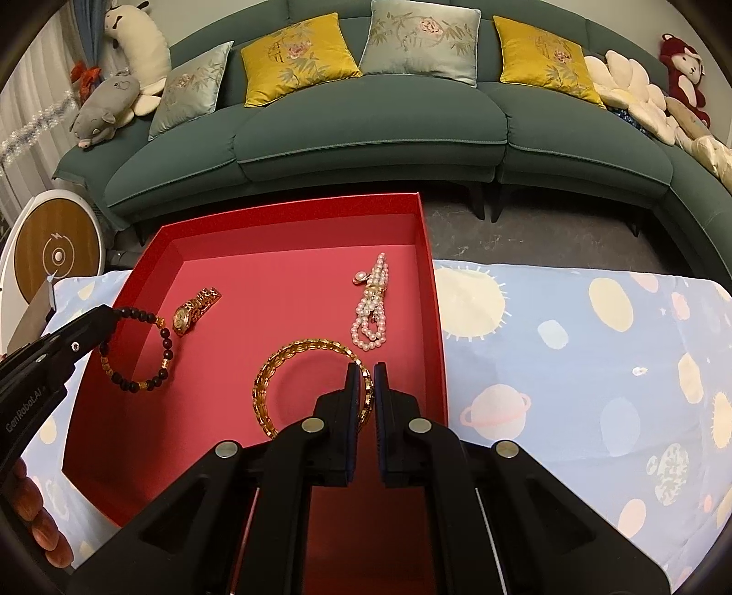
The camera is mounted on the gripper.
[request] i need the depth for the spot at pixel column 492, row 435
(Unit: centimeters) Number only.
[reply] 13.0
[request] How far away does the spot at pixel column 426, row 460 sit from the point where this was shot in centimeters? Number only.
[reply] 6.7
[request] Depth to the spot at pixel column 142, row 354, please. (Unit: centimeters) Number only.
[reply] 18.3
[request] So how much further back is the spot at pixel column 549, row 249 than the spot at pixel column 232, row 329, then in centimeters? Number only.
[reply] 52.4
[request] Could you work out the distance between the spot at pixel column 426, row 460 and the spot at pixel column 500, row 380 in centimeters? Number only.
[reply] 10.3
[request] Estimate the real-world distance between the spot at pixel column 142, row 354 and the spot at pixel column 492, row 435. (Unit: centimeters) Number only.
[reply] 27.0
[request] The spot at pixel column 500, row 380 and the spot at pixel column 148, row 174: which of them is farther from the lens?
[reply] spot at pixel column 148, row 174
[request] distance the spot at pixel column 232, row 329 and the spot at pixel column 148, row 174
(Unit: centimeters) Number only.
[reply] 88.2
